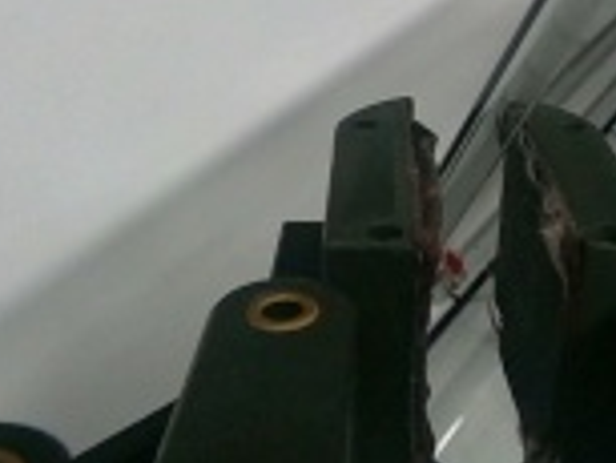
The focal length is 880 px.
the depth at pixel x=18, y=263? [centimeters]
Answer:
19.7
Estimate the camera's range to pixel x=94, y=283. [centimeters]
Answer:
19.8
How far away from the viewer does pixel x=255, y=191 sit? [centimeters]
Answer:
22.1
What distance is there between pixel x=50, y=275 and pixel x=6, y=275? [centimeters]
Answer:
0.9
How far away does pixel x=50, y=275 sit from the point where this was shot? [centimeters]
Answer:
19.7
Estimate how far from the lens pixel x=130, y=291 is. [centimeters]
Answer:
19.8
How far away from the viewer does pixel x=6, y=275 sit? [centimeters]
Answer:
19.4
